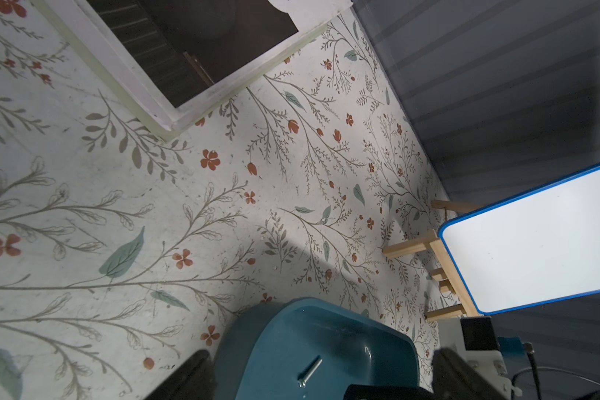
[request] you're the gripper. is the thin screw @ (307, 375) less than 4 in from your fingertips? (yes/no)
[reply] no
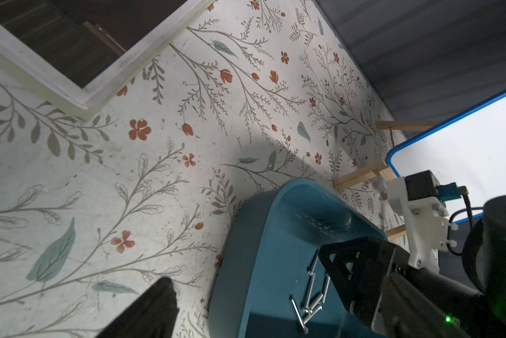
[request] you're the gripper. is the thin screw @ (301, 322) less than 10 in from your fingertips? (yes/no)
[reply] yes
